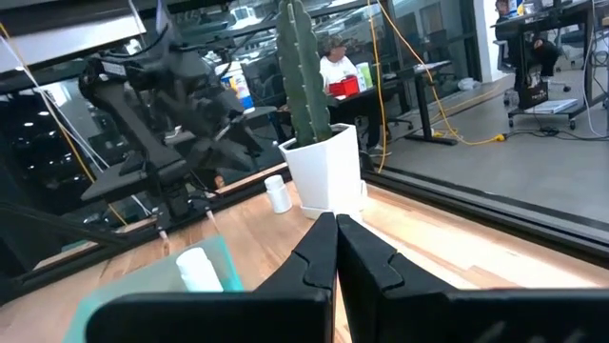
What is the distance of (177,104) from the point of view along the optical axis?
1.738 ft

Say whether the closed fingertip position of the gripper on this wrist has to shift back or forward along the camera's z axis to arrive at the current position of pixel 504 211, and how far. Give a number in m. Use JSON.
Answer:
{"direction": "forward", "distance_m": 0.293}

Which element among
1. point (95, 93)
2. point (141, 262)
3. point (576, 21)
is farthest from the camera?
point (576, 21)

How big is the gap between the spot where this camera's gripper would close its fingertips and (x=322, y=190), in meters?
0.415

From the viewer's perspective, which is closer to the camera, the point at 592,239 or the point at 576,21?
the point at 592,239

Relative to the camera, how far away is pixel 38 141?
2908mm

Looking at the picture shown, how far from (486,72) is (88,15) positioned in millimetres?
5063

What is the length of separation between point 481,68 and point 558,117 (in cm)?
182.3

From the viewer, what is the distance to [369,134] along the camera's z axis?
328.3 cm

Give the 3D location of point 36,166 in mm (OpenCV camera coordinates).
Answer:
(-2625, -53, 2924)

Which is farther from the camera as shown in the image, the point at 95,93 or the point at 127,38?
the point at 127,38

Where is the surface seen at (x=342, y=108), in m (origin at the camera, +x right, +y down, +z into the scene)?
(0.295, -0.582, 2.824)

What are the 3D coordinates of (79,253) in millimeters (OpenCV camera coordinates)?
(-514, 183, 679)

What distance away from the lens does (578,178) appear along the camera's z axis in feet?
6.927

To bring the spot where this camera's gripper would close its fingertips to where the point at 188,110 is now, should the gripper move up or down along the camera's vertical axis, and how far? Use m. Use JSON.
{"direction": "up", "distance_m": 0.125}

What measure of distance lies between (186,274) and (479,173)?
8.843 ft

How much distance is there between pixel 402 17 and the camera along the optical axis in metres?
4.106

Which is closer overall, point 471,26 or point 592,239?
point 592,239

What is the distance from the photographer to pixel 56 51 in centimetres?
272.3

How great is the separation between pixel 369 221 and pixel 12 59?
3518mm

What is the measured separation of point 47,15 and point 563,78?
5.342 m

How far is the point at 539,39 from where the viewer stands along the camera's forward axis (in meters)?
3.165

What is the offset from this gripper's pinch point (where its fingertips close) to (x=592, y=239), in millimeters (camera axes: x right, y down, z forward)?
(279, 51, 204)

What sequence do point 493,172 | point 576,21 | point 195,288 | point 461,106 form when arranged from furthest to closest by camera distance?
point 461,106
point 576,21
point 493,172
point 195,288

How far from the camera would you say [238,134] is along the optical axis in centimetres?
58.8

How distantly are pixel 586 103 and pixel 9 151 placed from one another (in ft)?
18.089

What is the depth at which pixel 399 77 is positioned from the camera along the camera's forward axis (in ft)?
10.811
